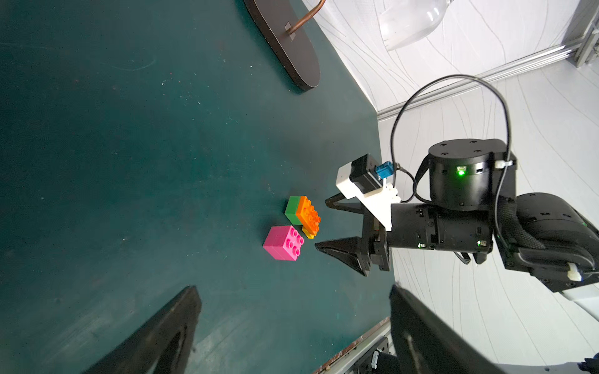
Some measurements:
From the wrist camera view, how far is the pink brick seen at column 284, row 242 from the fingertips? Distance is 7in.
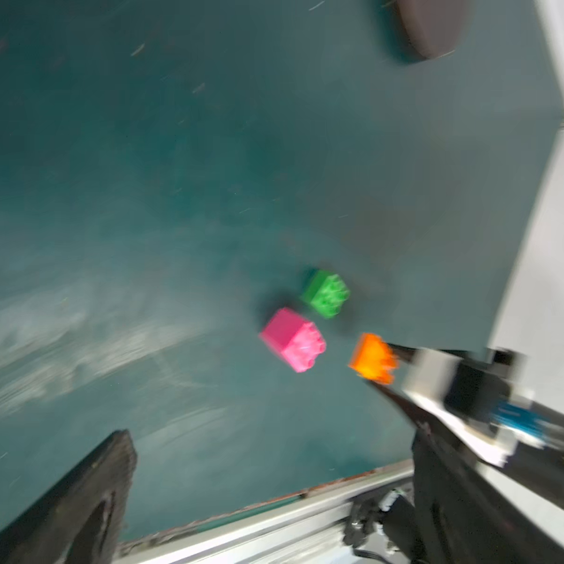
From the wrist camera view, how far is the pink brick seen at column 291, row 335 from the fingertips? Distance is 7in.
